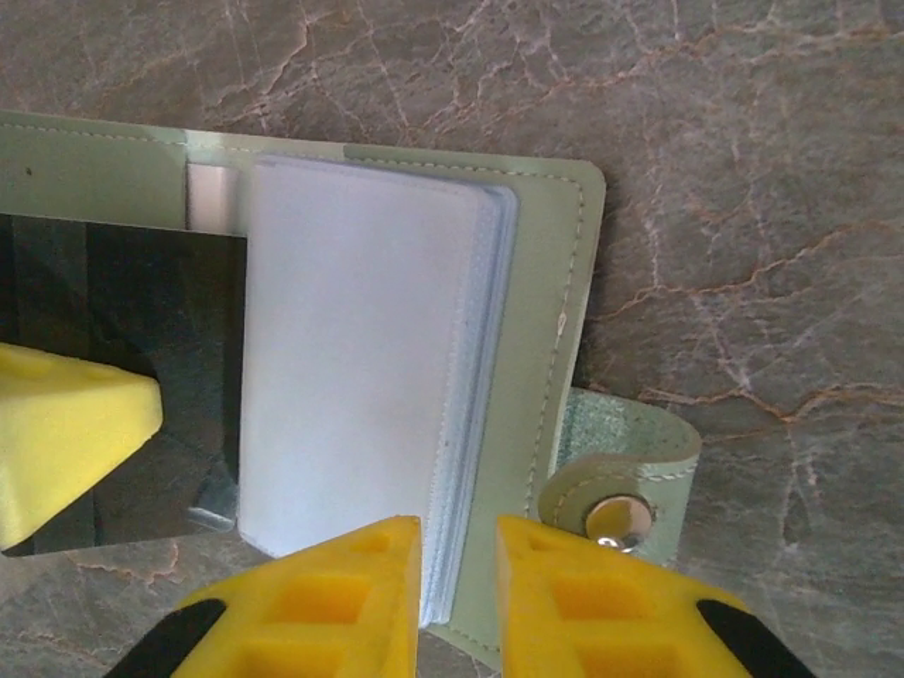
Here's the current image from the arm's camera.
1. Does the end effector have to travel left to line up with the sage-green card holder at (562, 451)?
No.
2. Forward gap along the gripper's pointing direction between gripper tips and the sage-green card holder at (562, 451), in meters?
0.021
